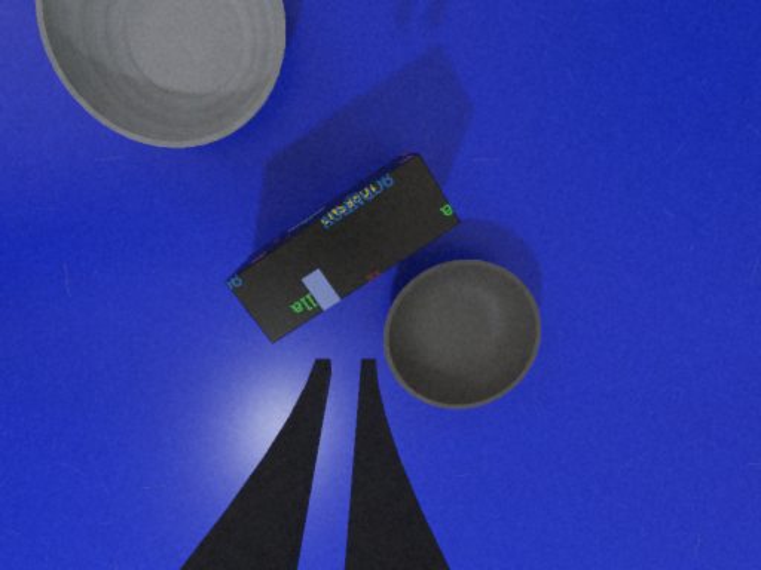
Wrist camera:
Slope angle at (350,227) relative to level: 0 deg
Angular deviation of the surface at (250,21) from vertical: 56 deg
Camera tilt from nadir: 15 deg
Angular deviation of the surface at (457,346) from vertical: 90 deg
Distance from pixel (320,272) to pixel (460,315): 11.0 cm
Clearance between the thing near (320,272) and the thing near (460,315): 2.1 cm
